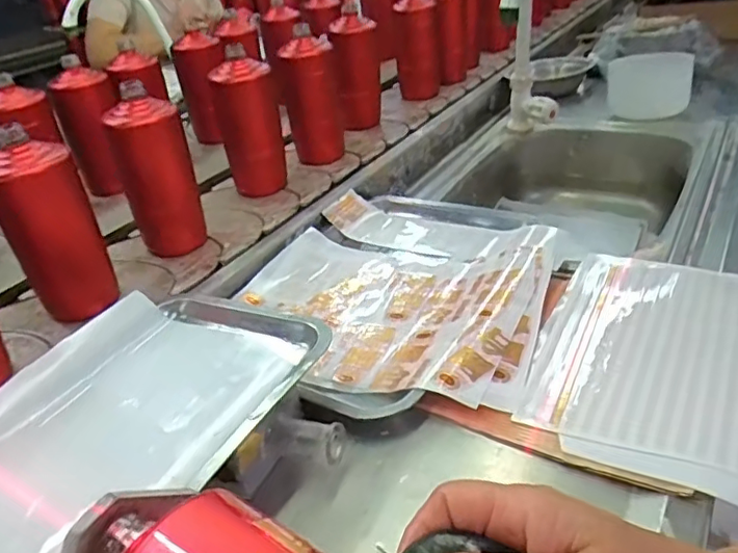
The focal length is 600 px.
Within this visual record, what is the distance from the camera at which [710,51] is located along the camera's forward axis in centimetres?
113.5

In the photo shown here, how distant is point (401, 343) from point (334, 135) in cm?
44.5

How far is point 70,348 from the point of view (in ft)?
1.62

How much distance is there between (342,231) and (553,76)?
0.66 meters

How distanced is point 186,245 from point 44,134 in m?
0.25

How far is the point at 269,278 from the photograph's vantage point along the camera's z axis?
65.6 cm

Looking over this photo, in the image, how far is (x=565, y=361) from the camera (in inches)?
19.74

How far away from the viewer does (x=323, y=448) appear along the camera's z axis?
424 millimetres

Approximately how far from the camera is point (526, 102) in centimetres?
96.6

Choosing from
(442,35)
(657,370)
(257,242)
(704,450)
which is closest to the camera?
(704,450)

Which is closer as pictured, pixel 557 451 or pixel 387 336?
pixel 557 451

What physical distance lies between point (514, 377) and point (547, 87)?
2.874ft

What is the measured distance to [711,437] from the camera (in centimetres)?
40.0

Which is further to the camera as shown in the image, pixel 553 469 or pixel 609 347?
pixel 609 347

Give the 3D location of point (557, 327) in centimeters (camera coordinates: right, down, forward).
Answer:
(16.8, 4.6, 53.5)

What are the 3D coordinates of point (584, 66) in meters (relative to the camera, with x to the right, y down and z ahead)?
(0.417, -0.407, 1.159)

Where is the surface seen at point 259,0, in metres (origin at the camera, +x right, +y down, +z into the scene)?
(-0.344, -0.867, 1.884)

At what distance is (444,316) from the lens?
567mm

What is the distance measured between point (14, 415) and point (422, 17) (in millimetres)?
906

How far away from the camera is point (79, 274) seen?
0.61 m

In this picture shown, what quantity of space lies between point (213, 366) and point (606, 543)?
34.3 cm

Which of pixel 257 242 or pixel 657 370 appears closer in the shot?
pixel 657 370

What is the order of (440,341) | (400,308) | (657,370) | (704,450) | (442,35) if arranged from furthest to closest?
(442,35) > (400,308) > (440,341) > (657,370) > (704,450)
